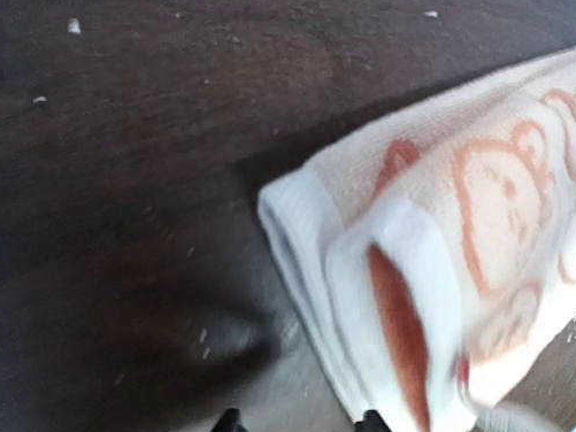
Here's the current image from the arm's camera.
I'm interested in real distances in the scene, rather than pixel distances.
**Estimate the distance that separates pixel [108, 392] and pixel [505, 240].**
Approximately 12.2 cm.

**Tell me the distance from the camera to pixel [505, 240].**
Approximately 9.6 cm.

**How far is pixel [108, 392] from where the picture was taken?**
Approximately 9.7 cm.

**What's the depth to pixel [235, 145]?**
Approximately 10.5 cm.

**What depth does the camera see pixel [7, 14] at?**
Approximately 7.7 cm.

